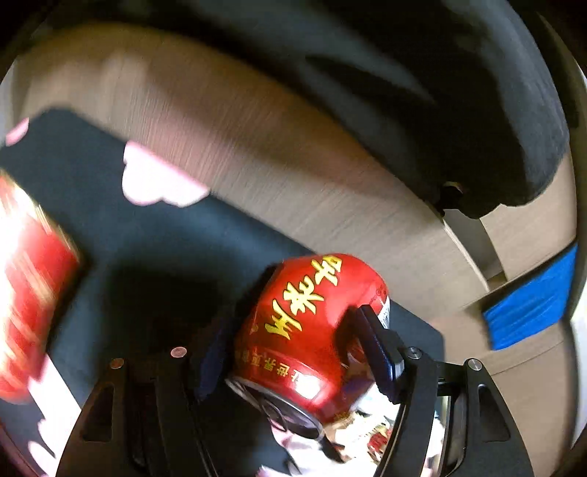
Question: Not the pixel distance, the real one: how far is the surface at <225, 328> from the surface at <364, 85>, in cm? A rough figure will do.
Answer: about 12 centimeters

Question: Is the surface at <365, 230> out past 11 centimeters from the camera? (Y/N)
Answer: Y

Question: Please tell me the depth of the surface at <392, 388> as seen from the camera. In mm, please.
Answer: about 64 millimeters

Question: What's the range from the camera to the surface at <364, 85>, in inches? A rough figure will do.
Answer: about 3 inches

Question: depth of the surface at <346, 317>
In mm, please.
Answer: about 105 millimeters

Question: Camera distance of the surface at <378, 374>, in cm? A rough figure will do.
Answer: about 7 centimeters

